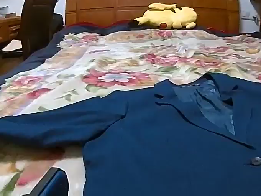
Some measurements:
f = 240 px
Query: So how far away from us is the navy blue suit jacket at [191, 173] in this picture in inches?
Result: Somewhere near 11.3 in.
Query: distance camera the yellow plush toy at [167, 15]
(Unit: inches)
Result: I'd say 61.9 in.
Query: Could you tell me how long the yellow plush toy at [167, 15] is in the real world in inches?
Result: It comes to about 15.0 in.
